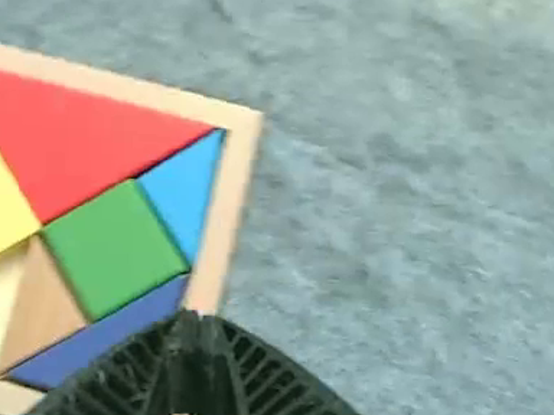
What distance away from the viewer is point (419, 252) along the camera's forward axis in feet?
0.725

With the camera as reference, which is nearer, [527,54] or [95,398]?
[95,398]

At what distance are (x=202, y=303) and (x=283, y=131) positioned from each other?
0.214 feet

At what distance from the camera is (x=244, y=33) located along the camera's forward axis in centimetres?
23.1

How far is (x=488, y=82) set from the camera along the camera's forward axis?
231 millimetres

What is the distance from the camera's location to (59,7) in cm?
22.9

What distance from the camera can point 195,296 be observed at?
0.208m

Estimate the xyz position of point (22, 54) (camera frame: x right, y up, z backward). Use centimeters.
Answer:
(-8.6, 5.2, -21.7)

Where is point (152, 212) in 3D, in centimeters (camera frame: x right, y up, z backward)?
(-4.1, -0.2, -21.1)

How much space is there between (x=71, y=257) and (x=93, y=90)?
5.7cm

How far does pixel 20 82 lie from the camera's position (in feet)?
0.705

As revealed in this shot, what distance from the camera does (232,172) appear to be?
21.5 centimetres

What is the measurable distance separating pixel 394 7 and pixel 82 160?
12.2 cm

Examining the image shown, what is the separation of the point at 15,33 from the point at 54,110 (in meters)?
0.037

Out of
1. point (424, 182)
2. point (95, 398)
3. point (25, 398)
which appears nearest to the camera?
point (95, 398)

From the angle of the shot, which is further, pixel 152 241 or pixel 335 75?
pixel 335 75

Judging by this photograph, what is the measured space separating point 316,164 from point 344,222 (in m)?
0.022

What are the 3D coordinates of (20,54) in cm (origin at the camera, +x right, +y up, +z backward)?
(-8.7, 5.2, -21.7)

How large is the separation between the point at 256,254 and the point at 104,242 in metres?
0.050

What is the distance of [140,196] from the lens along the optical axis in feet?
0.691

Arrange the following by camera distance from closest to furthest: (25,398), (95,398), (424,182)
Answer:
1. (95,398)
2. (25,398)
3. (424,182)

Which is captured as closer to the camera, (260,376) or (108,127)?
(260,376)

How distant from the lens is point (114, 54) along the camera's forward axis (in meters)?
0.228
